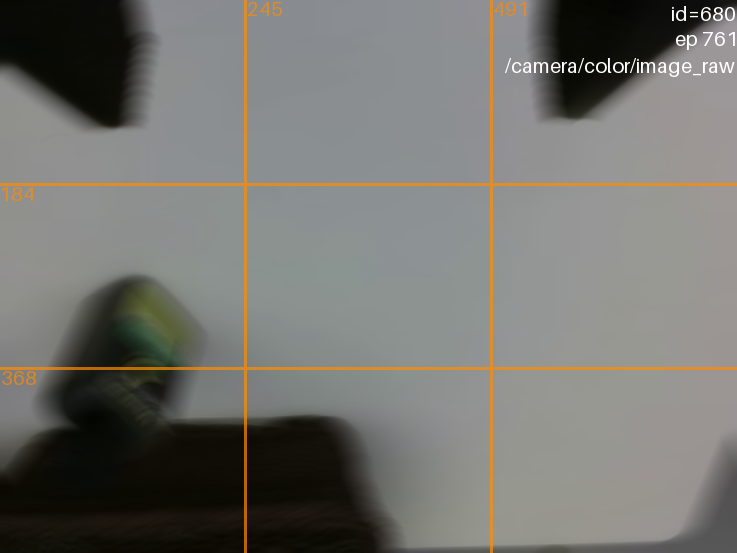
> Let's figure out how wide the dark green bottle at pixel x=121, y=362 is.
6.5cm.
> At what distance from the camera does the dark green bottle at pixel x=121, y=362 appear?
38.2cm.
